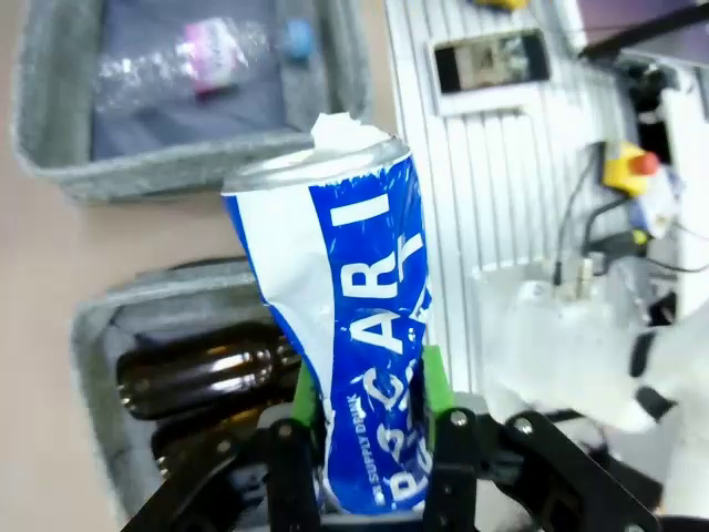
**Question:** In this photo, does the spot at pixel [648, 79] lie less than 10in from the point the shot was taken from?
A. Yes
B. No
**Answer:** B

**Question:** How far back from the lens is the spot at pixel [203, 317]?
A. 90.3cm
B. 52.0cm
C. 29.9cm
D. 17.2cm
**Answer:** C

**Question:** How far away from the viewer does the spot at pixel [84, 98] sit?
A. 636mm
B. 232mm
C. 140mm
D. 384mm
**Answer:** B

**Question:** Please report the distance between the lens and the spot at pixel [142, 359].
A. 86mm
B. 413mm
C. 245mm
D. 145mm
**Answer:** C

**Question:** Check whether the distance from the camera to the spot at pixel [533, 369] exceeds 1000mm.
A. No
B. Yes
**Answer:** A

